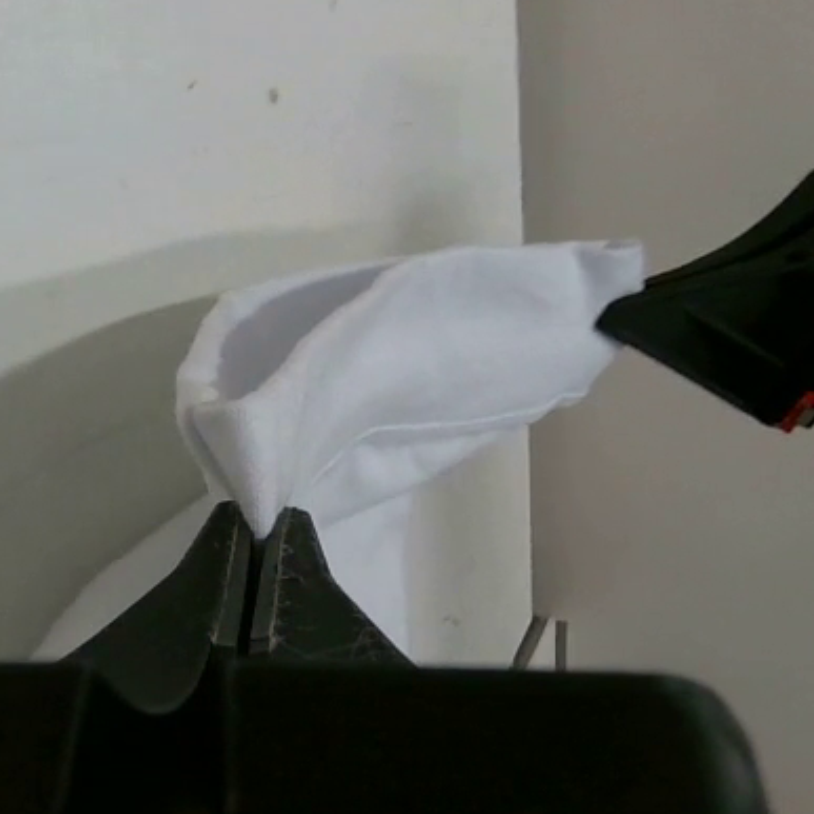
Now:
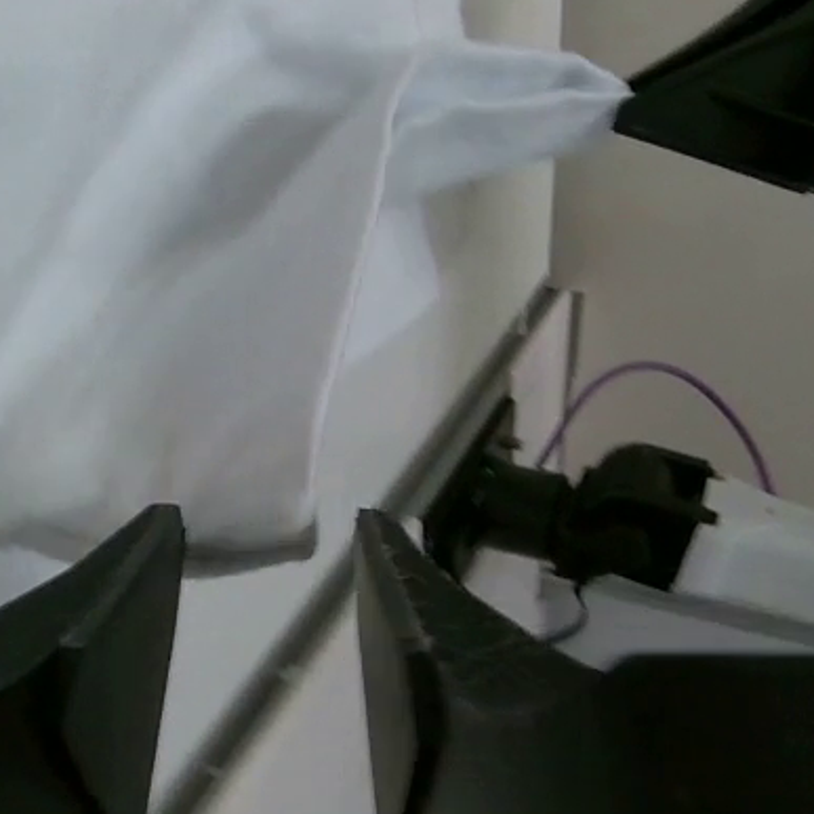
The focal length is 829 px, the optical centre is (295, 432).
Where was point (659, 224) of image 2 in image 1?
[628, 567]
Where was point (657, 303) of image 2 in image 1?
[633, 632]
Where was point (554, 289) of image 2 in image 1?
[541, 618]
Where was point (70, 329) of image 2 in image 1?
out of view
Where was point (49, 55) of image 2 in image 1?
out of view
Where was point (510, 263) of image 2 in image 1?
[494, 644]
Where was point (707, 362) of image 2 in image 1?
hidden
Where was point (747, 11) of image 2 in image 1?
moved
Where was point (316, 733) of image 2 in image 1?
out of view
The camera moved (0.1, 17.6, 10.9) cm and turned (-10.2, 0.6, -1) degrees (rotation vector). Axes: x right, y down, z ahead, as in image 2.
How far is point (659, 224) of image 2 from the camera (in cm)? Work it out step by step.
Match in image 1: (628, 567)
Lens distortion: small
Corrected for the turn = (628, 567) rotated by (10.2, -0.6, 1) degrees = (612, 424)
Shift in y = 424 - 224 = 200 px
Pixels from centre = 424 - 432 = -8 px
Depth = (focal length * move down - pixels from centre * move ahead) / shift = (829 * 17.6 - (-8) * 10.9) / 200 = (14590.4 - (-87.2)) / 200 = 14677.6 / 200 = 73.4 cm
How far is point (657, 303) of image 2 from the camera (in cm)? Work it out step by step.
Match in image 1: (633, 632)
Lens distortion: small
Corrected for the turn = (633, 632) rotated by (10.2, -0.6, 1) degrees = (612, 486)
Shift in y = 486 - 303 = 183 px
Pixels from centre = 486 - 432 = 54 px
Depth = (focal length * move down - pixels from centre * move ahead) / shift = (829 * 17.6 - 54 * 10.9) / 183 = (14590.4 - 588.6) / 183 = 14001.8 / 183 = 76.5 cm
